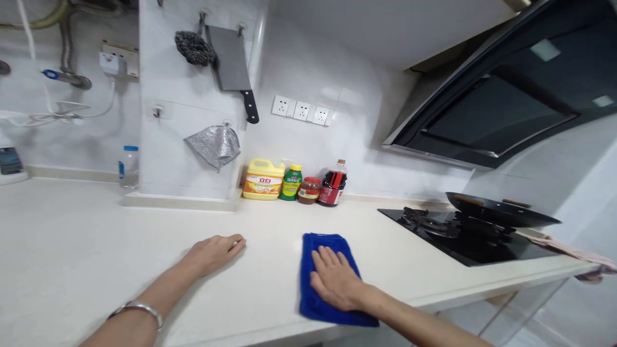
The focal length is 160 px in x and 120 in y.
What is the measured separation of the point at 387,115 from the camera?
0.79m

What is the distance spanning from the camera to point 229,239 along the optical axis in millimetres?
330

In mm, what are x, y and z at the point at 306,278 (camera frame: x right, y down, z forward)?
(-14, 275, 313)

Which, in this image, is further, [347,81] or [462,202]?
[462,202]

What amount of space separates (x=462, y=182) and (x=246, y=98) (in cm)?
159.5

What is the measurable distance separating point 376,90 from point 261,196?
81.6cm

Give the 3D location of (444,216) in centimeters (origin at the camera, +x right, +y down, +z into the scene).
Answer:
(107.8, 46.3, 128.8)

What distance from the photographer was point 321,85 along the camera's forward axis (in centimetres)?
64.9

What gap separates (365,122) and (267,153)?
507 mm

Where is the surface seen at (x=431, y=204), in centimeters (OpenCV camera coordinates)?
(89.7, 31.3, 119.2)

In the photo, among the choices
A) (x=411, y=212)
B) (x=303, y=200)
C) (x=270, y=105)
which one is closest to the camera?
(x=270, y=105)

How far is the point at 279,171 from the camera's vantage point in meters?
0.67

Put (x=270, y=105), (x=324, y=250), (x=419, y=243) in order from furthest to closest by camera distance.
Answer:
(x=270, y=105) > (x=419, y=243) > (x=324, y=250)

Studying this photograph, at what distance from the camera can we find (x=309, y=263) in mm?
358

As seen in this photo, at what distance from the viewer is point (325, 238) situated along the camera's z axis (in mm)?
453

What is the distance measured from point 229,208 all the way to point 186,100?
43.3 cm

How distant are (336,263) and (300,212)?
34.0 centimetres

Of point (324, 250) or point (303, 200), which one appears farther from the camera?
point (303, 200)

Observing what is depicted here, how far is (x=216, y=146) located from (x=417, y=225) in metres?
0.88

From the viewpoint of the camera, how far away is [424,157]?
3.120 ft

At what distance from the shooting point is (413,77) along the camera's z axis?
733 millimetres

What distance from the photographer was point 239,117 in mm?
459
